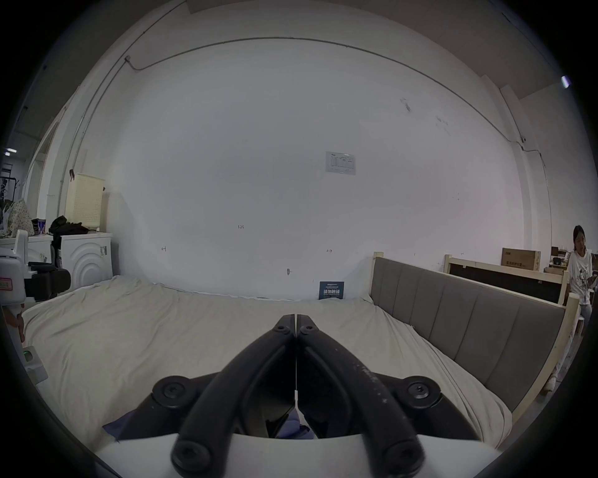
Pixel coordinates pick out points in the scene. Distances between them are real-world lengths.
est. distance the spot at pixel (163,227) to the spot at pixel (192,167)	513 millimeters.
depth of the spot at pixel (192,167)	1109 millimeters.
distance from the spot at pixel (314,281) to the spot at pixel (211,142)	1292 millimeters.
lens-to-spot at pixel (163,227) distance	1103 millimeters.
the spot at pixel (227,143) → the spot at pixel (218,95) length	557 millimeters.
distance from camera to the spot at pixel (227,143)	1126 millimeters.
